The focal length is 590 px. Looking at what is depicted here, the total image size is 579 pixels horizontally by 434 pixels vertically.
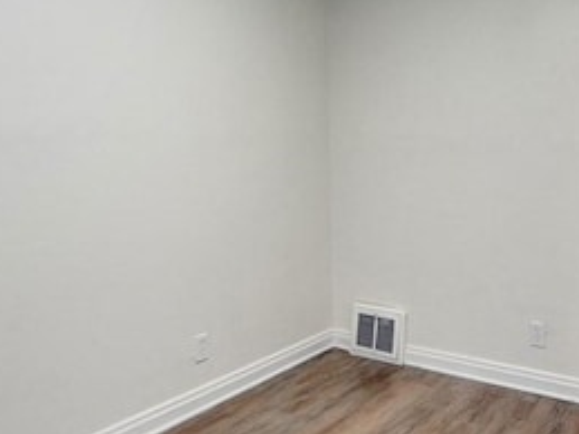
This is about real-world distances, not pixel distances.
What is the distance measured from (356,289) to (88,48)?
6.93 feet

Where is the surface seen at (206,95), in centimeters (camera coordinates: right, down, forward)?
(-39, -59, 277)

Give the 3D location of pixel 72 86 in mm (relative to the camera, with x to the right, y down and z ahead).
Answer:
(-815, -503, 2212)

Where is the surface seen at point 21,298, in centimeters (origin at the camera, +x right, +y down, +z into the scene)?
(-93, 27, 212)

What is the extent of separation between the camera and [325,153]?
3.61 m

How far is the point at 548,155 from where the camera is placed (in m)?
2.87

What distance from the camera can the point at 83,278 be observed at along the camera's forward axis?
231 centimetres

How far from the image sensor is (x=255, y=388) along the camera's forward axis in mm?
3109

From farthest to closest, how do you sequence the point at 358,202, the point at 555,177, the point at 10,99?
the point at 358,202 > the point at 555,177 > the point at 10,99

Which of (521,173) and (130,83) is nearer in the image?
(130,83)

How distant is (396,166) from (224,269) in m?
1.17

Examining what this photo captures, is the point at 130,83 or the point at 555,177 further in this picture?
the point at 555,177

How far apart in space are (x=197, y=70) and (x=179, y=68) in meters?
0.11

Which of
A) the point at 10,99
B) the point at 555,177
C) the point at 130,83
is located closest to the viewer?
the point at 10,99

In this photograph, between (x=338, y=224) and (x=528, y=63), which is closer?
(x=528, y=63)

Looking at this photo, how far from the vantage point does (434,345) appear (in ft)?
10.9

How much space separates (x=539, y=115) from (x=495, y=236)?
661mm

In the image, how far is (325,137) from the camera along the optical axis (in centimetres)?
361

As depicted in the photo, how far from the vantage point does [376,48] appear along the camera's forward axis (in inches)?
133

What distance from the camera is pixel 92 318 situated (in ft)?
7.74

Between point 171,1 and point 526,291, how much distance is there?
2.22m

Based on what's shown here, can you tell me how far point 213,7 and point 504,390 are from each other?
239cm

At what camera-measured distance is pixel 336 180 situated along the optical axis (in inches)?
143
